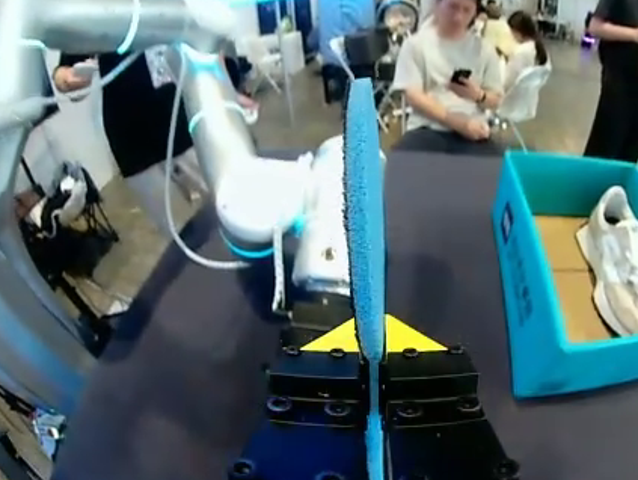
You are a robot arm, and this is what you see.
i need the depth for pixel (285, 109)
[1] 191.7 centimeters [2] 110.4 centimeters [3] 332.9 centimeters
3

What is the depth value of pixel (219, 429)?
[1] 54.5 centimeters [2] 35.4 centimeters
2

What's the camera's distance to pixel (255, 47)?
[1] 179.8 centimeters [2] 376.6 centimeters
2

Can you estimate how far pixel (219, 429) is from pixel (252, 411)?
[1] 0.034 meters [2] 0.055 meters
2

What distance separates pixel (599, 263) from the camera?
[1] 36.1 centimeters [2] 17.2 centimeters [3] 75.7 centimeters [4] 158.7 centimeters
1

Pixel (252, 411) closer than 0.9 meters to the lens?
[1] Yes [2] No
1

